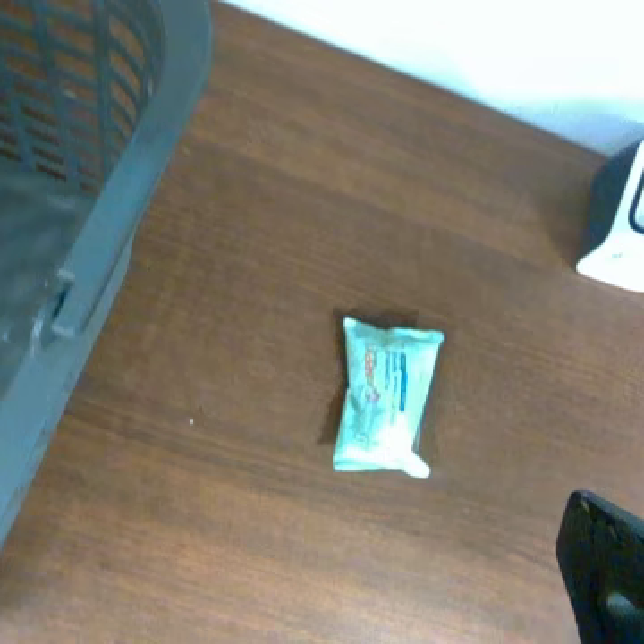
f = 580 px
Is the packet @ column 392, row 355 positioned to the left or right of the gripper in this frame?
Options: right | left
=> right
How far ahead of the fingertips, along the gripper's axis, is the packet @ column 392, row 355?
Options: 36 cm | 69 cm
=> 36 cm
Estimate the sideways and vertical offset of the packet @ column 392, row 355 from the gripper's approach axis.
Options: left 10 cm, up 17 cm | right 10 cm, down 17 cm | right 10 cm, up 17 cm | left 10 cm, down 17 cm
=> right 10 cm, down 17 cm
